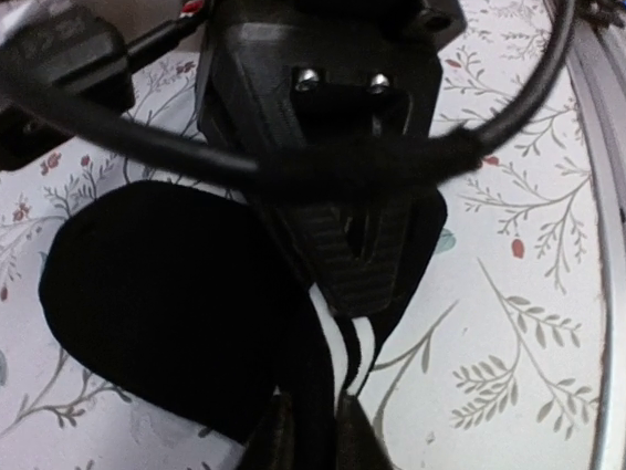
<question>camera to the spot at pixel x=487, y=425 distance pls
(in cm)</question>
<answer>It's roughly 9.4 cm from the lens.</answer>
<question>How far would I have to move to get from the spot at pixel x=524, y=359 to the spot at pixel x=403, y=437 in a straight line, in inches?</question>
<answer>Roughly 1.8 in in a straight line.</answer>
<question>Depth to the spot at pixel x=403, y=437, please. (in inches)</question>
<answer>About 3.7 in.</answer>
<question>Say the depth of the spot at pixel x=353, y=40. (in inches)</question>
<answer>The depth is 3.5 in.</answer>
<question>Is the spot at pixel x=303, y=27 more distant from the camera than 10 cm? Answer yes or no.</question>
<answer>No</answer>
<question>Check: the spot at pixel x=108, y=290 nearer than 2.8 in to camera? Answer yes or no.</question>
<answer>No</answer>
